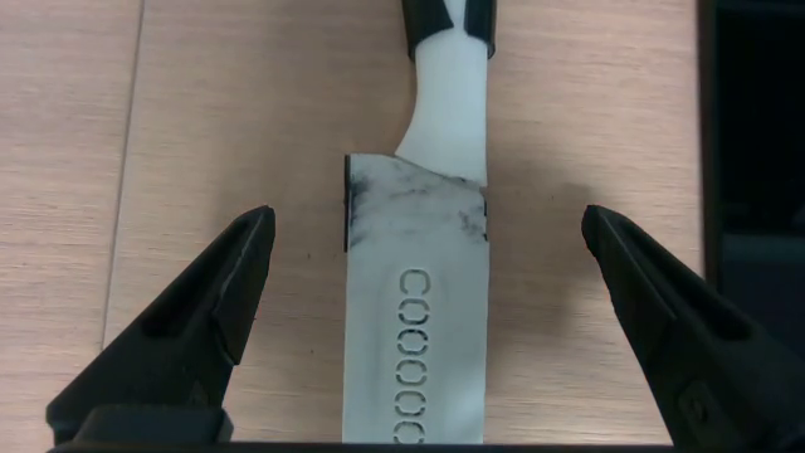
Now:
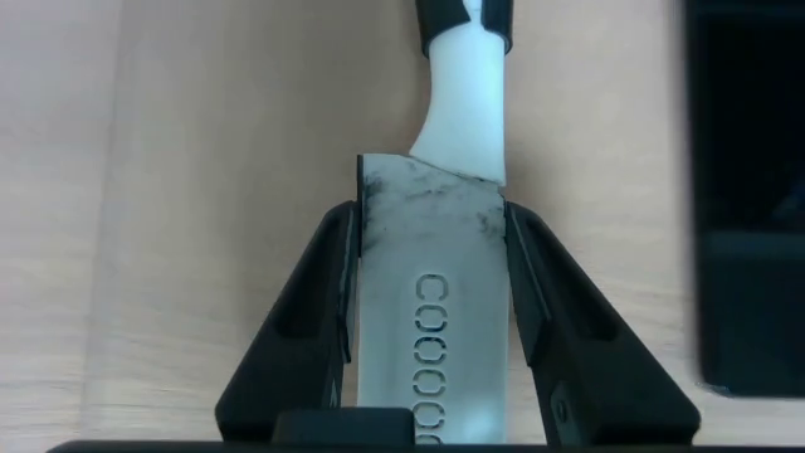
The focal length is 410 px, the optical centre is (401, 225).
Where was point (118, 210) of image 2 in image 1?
[128, 205]
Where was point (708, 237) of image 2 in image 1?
[723, 240]
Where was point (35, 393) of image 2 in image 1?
[47, 384]
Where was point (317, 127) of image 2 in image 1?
[325, 124]
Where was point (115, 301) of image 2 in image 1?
[123, 295]
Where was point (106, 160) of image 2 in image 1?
[116, 155]
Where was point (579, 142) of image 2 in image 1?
[590, 142]
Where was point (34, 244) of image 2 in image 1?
[46, 238]
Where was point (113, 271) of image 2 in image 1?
[122, 265]
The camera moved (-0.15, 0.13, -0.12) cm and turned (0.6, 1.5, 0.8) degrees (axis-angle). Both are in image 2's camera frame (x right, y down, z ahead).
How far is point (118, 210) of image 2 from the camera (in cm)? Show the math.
In image 1: (128, 205)
Lens distortion: small
With the camera's turn undone = (128, 205) rotated by (-0.6, -1.5, -0.8) degrees = (112, 213)
Parallax in x = 112 - 118 = -6 px, too small to triangulate
Depth ~ 16.1 cm
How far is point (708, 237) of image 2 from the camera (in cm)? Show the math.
In image 1: (723, 240)
Lens distortion: small
With the camera's turn undone = (723, 240) rotated by (-0.6, -1.5, -0.8) degrees = (706, 240)
Parallax in y = 240 - 237 = 3 px, too small to triangulate
Depth ~ 16.6 cm
